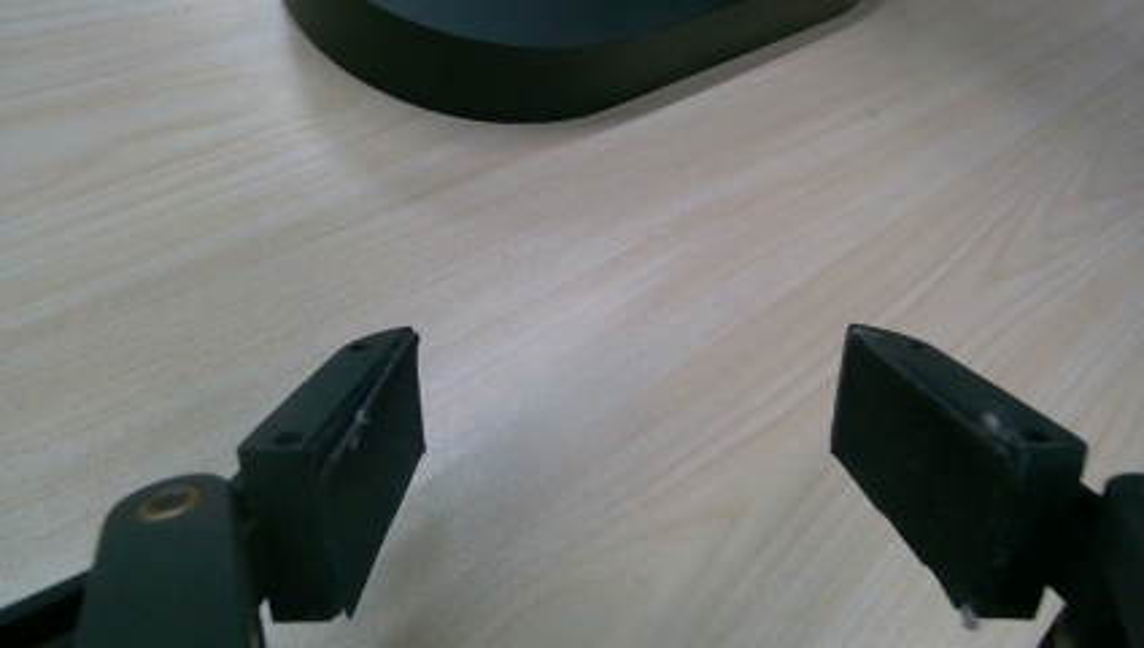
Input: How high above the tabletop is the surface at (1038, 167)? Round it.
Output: 0 cm
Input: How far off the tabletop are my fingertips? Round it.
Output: 4 cm
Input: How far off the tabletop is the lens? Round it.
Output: 14 cm
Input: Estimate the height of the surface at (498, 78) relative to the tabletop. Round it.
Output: 2 cm
